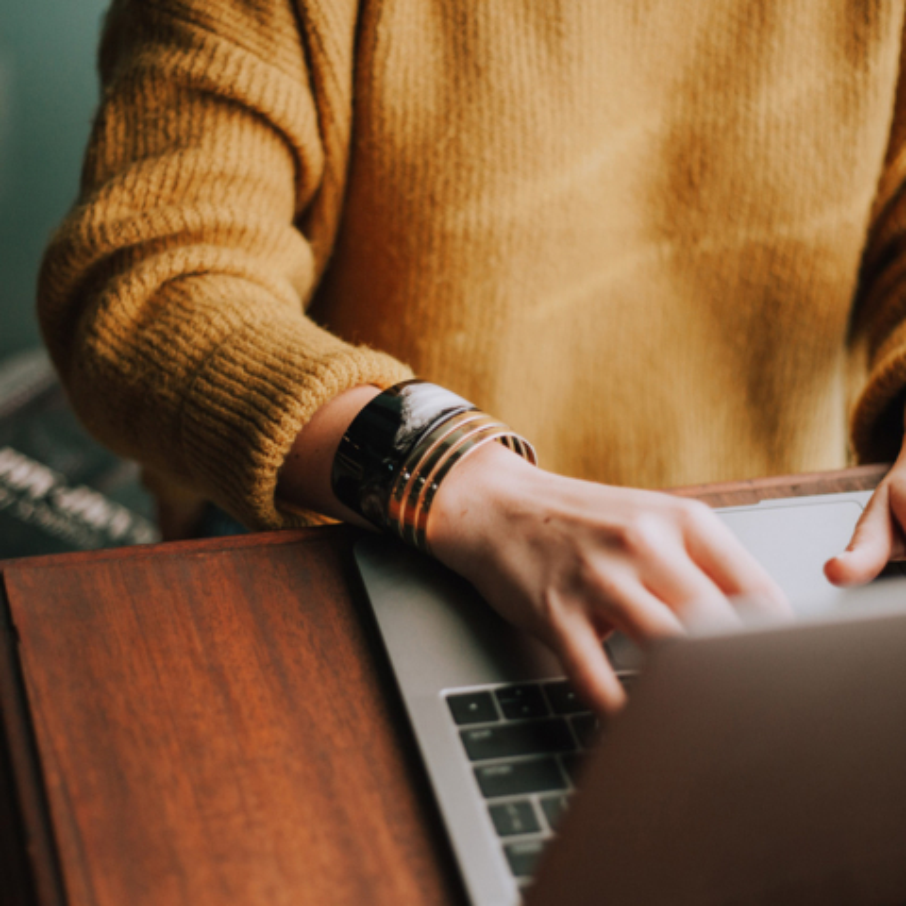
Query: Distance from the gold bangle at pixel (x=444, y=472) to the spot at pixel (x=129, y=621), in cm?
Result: about 14.1 cm
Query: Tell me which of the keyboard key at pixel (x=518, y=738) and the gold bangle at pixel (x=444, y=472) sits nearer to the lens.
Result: the keyboard key
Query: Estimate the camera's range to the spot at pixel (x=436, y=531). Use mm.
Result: about 535 mm
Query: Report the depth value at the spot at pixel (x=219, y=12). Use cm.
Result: about 66.6 cm
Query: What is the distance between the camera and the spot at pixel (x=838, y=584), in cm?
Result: about 54.2 cm
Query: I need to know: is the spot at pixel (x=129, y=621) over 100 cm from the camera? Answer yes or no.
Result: no
